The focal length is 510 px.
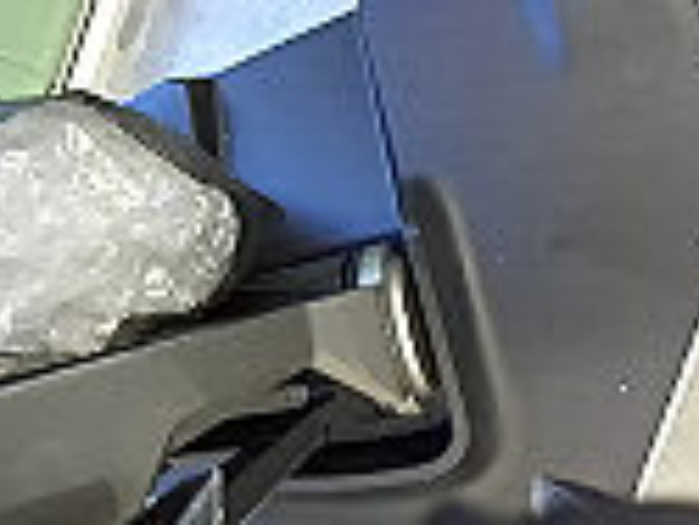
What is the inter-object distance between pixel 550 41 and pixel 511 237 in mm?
148

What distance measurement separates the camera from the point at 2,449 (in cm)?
12.6

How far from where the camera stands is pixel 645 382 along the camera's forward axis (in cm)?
33.4

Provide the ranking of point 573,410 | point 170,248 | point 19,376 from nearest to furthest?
1. point 19,376
2. point 170,248
3. point 573,410

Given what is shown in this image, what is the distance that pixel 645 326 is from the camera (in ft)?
1.115

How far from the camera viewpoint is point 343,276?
13.46 inches

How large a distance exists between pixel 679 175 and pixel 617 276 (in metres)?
0.075

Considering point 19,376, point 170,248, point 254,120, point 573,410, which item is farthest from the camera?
point 254,120

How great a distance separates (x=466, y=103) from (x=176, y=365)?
0.315m

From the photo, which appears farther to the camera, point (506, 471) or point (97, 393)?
point (506, 471)

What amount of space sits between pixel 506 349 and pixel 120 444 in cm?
27.1

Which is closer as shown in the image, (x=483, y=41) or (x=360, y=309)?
(x=360, y=309)

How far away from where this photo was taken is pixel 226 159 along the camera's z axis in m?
0.535

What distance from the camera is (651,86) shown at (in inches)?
14.14

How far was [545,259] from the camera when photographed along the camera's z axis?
365mm

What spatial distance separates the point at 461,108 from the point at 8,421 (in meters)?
0.364

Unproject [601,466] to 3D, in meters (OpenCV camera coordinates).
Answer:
(0.158, 0.129, 0.334)

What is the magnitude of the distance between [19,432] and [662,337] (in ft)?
1.151

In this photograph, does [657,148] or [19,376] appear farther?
[657,148]

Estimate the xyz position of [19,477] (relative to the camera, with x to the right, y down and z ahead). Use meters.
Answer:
(-0.088, 0.058, 0.129)

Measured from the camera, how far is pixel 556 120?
1.239ft

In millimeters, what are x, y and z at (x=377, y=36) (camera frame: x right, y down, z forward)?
(23, -195, 438)

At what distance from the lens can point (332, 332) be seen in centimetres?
26.4
